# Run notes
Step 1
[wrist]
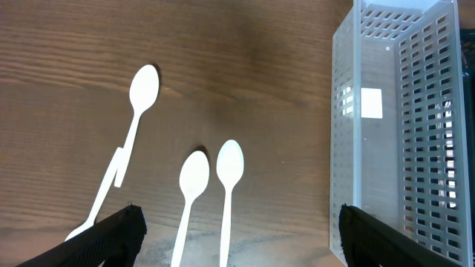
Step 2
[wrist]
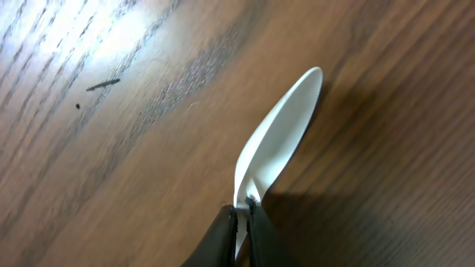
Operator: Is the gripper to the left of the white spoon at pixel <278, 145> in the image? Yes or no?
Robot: yes
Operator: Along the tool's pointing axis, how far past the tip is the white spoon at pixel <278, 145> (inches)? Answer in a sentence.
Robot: The axial distance from the jaws to the white spoon at pixel <278, 145> is 0.8 in.
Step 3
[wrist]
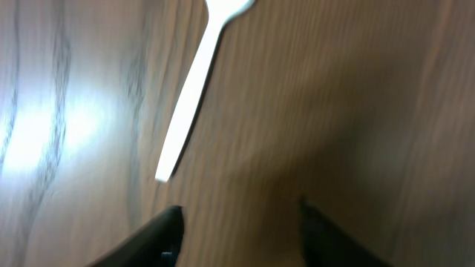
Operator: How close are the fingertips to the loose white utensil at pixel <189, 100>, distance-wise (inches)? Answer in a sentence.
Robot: The loose white utensil at pixel <189, 100> lies roughly 3.2 in from the fingertips.
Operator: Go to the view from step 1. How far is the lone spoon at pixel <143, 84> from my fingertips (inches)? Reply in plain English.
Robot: Straight-line range from the fingertips to the lone spoon at pixel <143, 84>: 11.3 in.
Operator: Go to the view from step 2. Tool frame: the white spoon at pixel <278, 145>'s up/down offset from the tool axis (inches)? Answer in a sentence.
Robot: The vertical component of the white spoon at pixel <278, 145>'s offset from the gripper axis, in the wrist image, is 0.9 in up.
